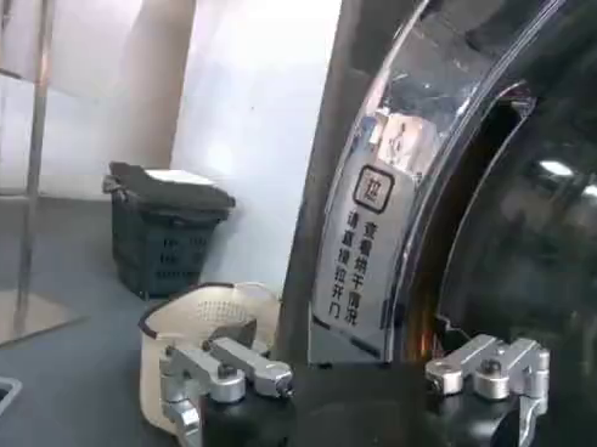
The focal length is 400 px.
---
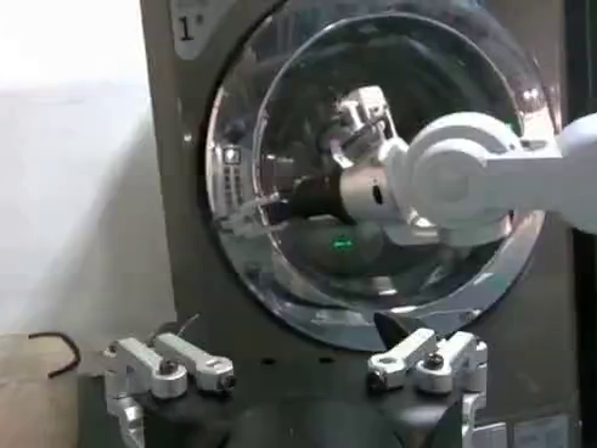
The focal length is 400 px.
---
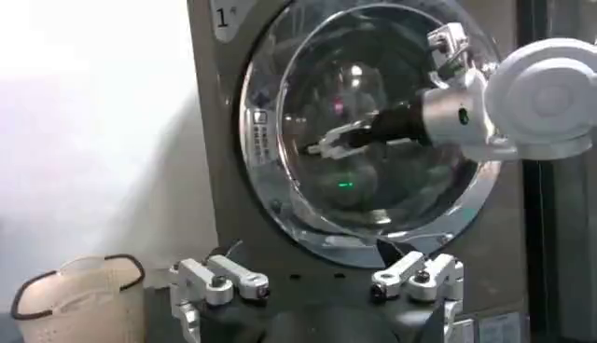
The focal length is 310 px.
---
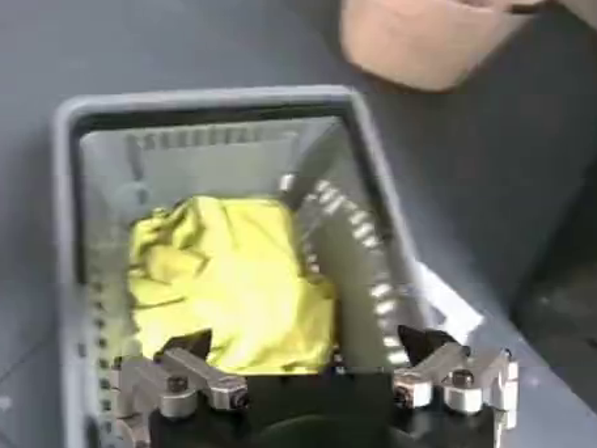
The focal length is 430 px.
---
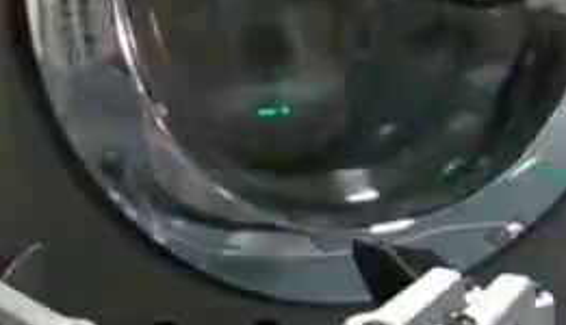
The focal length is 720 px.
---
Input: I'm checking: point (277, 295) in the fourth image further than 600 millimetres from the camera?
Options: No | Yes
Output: No
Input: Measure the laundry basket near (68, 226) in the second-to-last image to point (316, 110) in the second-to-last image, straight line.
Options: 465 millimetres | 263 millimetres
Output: 263 millimetres
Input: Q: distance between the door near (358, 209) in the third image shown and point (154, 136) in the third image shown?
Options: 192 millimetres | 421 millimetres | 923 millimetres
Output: 923 millimetres
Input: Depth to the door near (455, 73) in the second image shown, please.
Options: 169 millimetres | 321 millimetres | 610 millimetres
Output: 610 millimetres
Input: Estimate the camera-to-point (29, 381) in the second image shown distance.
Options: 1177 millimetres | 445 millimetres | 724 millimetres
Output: 724 millimetres
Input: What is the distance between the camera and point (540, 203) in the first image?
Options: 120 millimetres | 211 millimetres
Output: 211 millimetres
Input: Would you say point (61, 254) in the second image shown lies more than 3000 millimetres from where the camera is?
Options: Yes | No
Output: No
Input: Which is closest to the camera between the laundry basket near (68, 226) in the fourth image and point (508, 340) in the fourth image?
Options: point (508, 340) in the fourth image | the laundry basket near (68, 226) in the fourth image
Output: the laundry basket near (68, 226) in the fourth image
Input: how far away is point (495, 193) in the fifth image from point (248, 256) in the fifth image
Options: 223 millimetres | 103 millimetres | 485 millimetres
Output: 223 millimetres
